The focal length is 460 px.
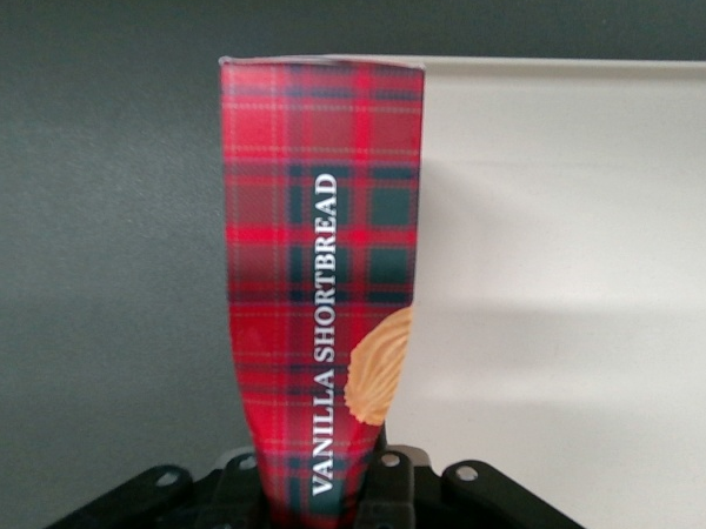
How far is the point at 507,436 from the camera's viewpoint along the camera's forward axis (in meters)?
0.234

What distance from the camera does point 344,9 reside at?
22.8cm

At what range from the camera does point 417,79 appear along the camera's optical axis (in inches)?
3.42

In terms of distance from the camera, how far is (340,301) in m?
0.093

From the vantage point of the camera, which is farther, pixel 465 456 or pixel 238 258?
pixel 465 456

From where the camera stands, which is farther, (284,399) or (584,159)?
(584,159)

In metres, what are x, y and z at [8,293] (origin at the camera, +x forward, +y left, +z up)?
(0.225, 0.169, -0.014)

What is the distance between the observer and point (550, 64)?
232mm

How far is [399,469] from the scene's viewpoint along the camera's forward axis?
11.1 centimetres

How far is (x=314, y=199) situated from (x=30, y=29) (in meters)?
0.221

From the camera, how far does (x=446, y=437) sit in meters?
0.233

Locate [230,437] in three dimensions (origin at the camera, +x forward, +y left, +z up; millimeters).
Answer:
(231, 63, -89)

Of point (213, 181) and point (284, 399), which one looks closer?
point (284, 399)

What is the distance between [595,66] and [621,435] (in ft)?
0.635

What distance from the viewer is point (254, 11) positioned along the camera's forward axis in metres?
0.227

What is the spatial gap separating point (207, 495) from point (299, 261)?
6.4 centimetres

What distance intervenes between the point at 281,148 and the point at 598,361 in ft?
0.716

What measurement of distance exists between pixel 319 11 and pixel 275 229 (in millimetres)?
181

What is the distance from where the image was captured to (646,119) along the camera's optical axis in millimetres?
234

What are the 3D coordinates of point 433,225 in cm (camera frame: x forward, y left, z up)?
(23.1, -4.1, 2.0)

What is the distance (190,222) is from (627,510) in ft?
0.902
